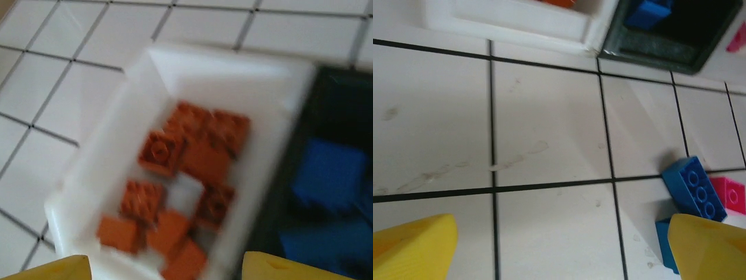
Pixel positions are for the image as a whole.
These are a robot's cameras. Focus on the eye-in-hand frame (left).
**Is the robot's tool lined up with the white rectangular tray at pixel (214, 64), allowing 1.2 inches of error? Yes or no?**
no

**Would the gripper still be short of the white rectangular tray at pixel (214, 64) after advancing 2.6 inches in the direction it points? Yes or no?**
yes

